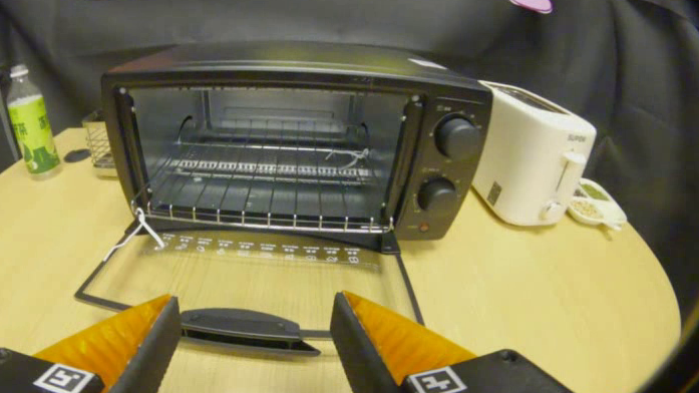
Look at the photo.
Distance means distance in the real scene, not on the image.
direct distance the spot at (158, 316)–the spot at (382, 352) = 89 millimeters.
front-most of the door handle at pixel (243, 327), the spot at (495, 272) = The door handle at pixel (243, 327).
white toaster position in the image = (532, 154)
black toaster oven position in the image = (303, 139)
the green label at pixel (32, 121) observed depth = 290 millimeters.
